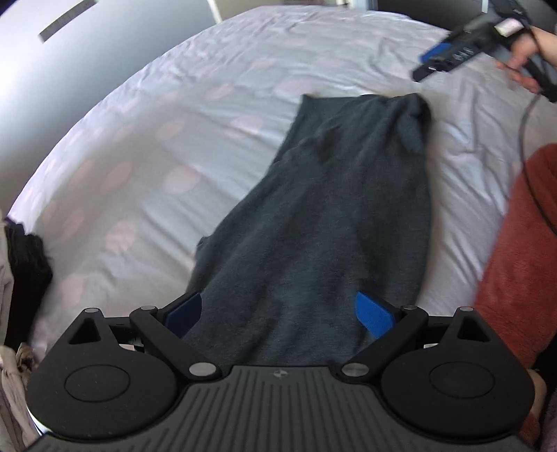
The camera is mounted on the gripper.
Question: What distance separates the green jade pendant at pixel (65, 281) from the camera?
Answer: I can't tell, because I don't see any green jade pendant.

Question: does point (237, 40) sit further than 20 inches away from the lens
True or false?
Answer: true

